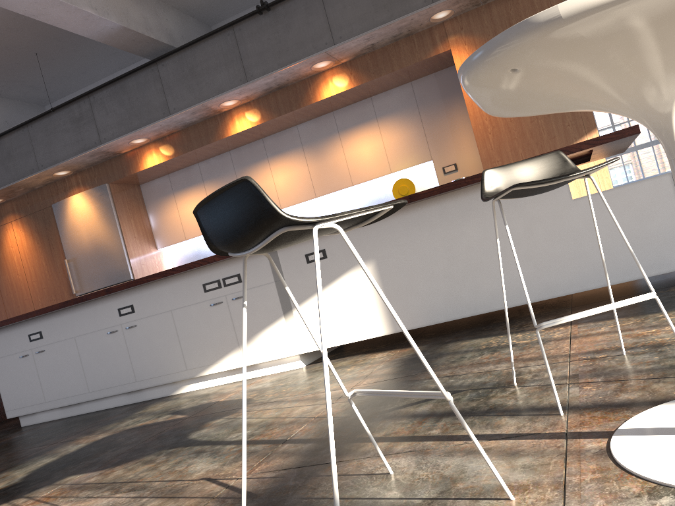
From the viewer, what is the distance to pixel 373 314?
157 inches

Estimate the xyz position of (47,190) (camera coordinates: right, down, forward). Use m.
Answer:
(-4.13, -0.98, 7.65)

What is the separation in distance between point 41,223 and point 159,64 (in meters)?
2.98

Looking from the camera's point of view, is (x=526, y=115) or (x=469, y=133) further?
(x=469, y=133)

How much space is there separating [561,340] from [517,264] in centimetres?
106

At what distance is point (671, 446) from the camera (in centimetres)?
135

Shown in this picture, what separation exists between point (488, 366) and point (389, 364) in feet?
2.80

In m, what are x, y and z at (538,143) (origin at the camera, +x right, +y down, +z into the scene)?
(1.66, -1.15, 5.51)

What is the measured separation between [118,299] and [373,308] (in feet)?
7.16

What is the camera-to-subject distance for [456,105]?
20.6ft

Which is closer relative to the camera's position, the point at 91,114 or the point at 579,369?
the point at 579,369

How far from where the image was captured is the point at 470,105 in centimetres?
569

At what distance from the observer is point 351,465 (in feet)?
6.02

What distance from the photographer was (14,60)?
22.2ft

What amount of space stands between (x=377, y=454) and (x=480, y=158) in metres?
4.87

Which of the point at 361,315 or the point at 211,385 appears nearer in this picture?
the point at 361,315

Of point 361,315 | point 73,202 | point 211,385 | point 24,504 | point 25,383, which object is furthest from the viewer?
point 73,202

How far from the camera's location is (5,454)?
3.96 m

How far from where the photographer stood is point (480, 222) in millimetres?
3684

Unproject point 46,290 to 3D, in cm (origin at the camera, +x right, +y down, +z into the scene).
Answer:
(-422, 34, 781)

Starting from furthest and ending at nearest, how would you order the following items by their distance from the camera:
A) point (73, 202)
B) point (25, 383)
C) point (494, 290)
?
point (73, 202)
point (25, 383)
point (494, 290)

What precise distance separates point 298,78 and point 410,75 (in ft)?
3.90

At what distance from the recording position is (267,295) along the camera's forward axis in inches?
167
